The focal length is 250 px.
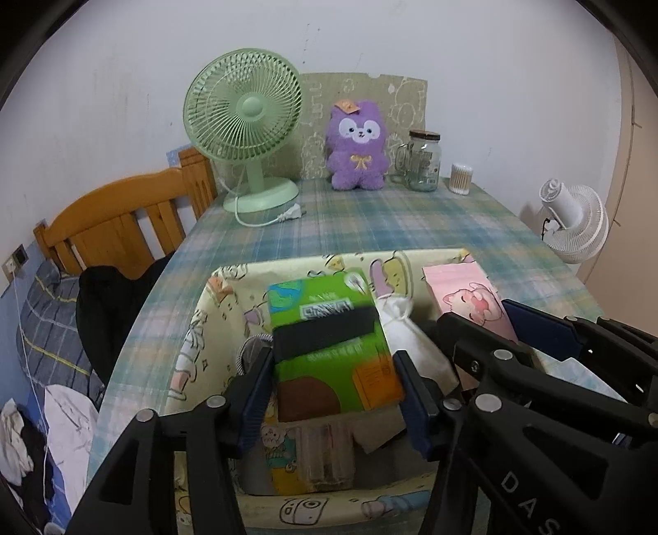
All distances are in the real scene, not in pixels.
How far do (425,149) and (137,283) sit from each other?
0.921 meters

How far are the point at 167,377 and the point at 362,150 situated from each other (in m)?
0.523

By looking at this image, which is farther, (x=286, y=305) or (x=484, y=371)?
(x=286, y=305)

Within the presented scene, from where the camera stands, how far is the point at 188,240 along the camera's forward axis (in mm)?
408

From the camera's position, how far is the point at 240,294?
179 millimetres

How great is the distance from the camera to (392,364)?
0.098 meters

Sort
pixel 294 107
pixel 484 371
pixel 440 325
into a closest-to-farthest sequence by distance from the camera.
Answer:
pixel 484 371 < pixel 440 325 < pixel 294 107

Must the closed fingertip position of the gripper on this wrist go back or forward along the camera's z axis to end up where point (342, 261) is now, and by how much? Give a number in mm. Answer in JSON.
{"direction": "forward", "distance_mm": 42}

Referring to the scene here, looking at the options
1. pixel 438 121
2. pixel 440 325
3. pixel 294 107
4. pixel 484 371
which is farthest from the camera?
pixel 438 121

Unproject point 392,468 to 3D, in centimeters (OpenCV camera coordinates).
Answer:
(4.2, 12.6, 14.1)

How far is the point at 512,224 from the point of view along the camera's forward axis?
1.377 ft

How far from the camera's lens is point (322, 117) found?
50.5 centimetres

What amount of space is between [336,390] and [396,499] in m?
0.050

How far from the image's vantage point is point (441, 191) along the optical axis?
0.531 meters

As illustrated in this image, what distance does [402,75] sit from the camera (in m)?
0.432

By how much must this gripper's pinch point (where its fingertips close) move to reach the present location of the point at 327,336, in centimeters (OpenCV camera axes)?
(-0.1, -1.4, -2.4)

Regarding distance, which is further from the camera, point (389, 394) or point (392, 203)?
point (392, 203)

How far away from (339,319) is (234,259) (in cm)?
28.5

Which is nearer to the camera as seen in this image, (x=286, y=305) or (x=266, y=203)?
(x=286, y=305)

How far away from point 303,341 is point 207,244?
1.184 feet

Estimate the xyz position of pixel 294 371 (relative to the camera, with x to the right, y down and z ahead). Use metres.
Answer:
(-0.015, 0.034, 0.098)

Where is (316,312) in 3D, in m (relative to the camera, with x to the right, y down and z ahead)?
(-0.007, 0.011, 0.115)

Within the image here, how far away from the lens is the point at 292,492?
111 millimetres

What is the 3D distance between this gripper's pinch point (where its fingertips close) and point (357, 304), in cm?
3.3

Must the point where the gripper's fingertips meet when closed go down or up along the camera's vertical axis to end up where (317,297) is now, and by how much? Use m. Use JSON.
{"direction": "up", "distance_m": 0.030}

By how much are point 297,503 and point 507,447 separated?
0.255 feet

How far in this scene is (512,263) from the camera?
321 mm
